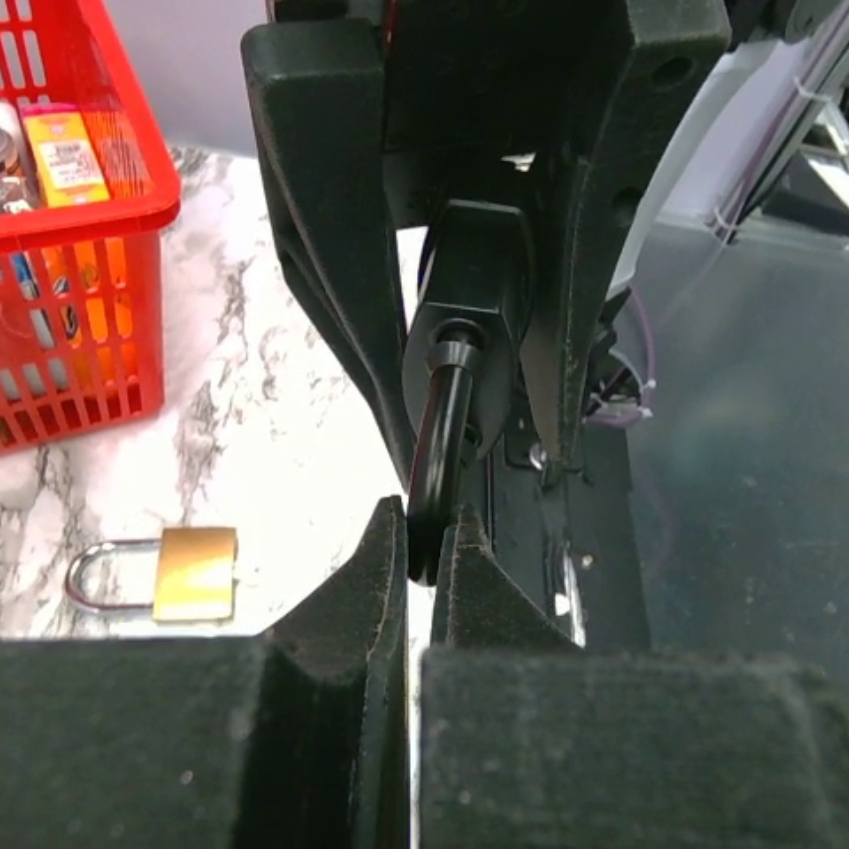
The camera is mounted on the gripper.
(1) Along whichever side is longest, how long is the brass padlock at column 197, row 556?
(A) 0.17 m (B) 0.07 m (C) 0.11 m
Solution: C
